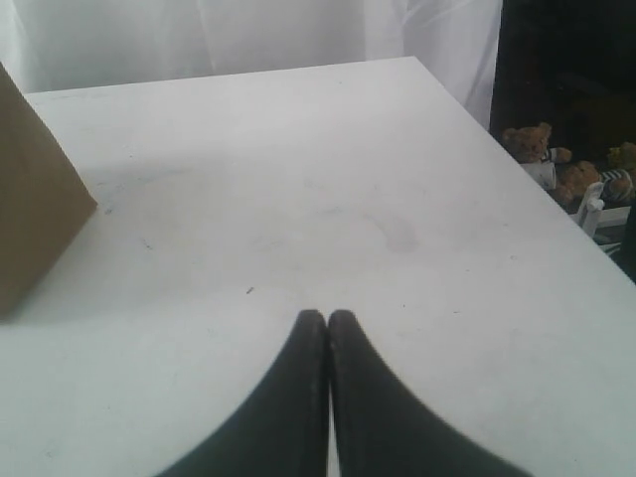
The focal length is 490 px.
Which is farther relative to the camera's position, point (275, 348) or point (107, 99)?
point (107, 99)

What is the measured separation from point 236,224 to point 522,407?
0.254 m

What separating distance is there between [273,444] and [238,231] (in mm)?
350

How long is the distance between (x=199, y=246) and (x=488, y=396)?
9.35 inches

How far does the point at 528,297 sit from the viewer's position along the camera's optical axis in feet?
1.107

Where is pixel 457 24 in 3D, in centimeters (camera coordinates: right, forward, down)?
(21.5, 75.9, -29.7)

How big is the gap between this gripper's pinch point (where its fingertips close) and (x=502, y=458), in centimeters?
18.3

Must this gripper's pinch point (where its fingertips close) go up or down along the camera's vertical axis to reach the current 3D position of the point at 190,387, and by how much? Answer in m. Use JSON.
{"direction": "down", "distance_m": 0.067}

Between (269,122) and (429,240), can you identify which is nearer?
(429,240)

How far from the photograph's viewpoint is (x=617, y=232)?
1.609m

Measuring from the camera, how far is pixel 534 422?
0.265m

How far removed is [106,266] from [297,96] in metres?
0.347

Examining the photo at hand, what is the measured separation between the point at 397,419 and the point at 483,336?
263mm

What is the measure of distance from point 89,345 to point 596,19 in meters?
2.838

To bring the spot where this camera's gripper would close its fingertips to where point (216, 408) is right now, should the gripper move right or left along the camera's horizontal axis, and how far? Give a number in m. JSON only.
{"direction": "left", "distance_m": 0.059}

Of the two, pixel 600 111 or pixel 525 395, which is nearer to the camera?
pixel 525 395

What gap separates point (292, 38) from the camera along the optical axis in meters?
0.758

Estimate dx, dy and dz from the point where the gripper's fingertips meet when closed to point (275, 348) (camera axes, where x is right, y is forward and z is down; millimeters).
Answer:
(-28, 191, 49)

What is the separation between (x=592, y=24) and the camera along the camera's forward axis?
8.121 feet

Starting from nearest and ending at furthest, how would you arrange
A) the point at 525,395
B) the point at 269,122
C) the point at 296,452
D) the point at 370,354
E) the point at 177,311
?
the point at 296,452 → the point at 370,354 → the point at 525,395 → the point at 177,311 → the point at 269,122

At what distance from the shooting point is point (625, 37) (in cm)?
247.0

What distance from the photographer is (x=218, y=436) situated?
70mm

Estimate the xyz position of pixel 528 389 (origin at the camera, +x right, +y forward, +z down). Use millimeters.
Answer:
(120, 282, 98)

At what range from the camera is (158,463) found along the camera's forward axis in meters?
0.255

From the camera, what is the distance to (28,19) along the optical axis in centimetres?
68.0

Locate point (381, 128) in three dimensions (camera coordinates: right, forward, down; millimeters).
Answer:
(72, 551, -100)

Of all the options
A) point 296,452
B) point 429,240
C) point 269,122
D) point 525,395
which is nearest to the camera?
point 296,452
